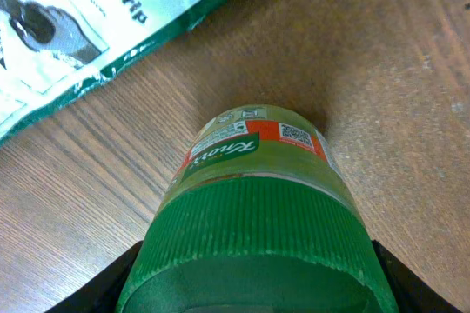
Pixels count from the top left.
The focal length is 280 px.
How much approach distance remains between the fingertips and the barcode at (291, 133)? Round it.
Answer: Close to 2 centimeters.
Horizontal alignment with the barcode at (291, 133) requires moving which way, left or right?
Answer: right
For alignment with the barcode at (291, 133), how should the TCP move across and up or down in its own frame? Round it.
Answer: Go 1 centimeter to the right and 4 centimeters up.
